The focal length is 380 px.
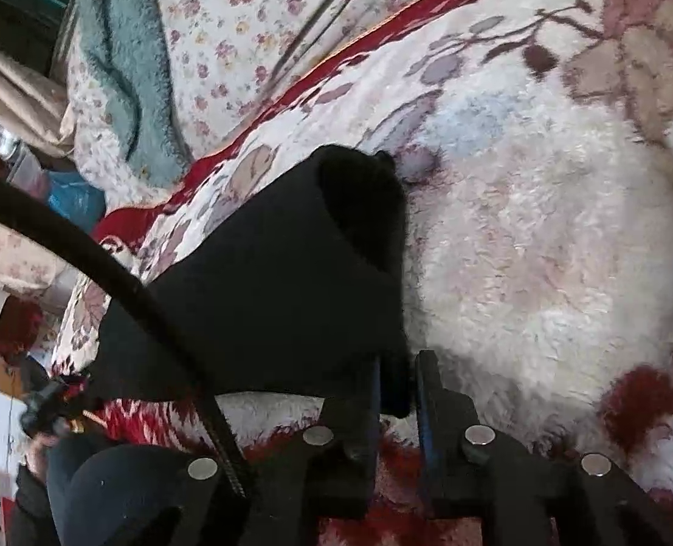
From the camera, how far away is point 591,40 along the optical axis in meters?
0.12

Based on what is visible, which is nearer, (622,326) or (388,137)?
(622,326)

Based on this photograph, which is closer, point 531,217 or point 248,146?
point 531,217

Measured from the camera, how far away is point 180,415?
235 mm

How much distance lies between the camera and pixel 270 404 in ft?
0.57

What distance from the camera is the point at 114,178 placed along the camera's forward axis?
2.946 ft

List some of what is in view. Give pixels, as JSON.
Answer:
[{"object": "black cable", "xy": [87, 250]}, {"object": "pants", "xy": [281, 286]}]

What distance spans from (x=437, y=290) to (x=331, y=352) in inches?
1.79

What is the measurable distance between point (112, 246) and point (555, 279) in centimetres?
93.6

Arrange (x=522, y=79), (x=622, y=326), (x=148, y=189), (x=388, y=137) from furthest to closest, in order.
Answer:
(x=148, y=189) > (x=388, y=137) > (x=522, y=79) > (x=622, y=326)

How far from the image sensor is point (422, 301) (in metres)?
0.13

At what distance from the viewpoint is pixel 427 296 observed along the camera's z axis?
0.416ft

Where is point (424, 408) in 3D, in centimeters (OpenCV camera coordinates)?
(2.1, 3.5, 8.8)

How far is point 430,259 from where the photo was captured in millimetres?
133

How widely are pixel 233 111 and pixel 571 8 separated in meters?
0.52

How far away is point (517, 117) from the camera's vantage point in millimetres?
132

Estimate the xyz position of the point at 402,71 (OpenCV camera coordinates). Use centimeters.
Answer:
(4.0, -13.5, 22.1)

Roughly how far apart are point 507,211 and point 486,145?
36mm
